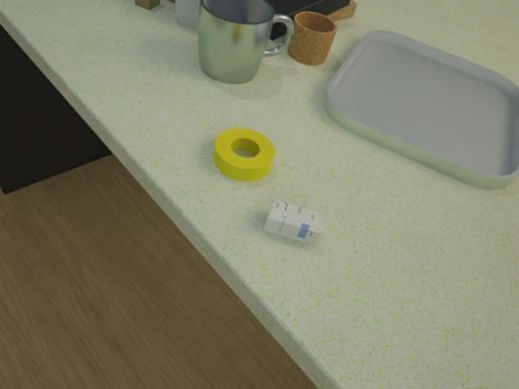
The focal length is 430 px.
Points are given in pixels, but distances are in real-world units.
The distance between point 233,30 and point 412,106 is 279 mm.
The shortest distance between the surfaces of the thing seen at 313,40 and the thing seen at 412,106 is 29 mm.
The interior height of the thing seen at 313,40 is 50 mm.
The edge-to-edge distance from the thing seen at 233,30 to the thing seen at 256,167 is 110 mm.
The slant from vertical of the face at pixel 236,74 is 8 degrees.
